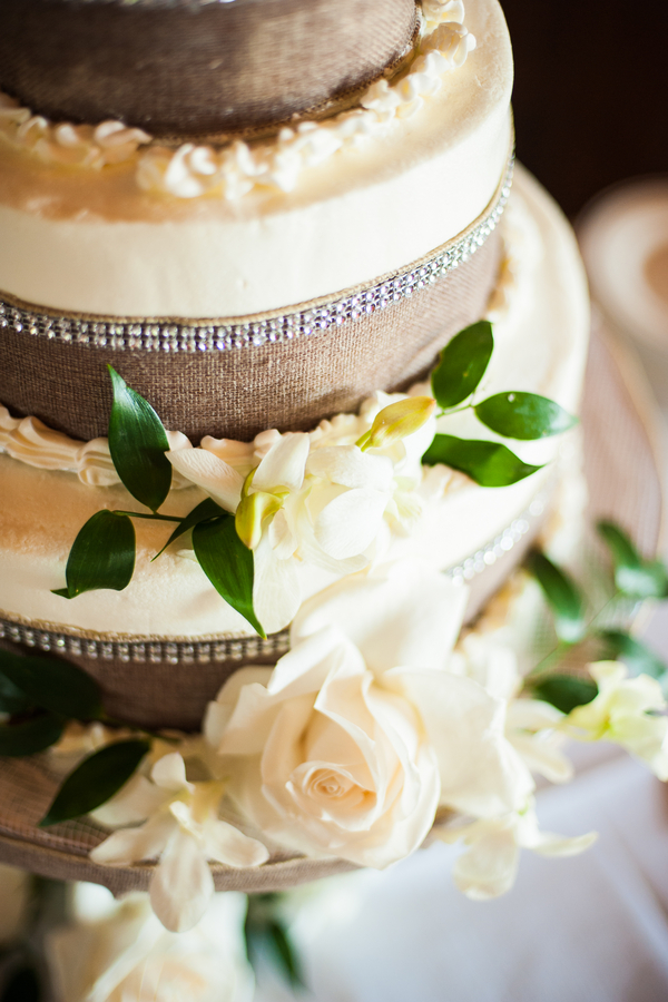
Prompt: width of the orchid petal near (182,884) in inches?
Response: 0.8

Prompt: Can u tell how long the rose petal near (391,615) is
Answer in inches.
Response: 2.1

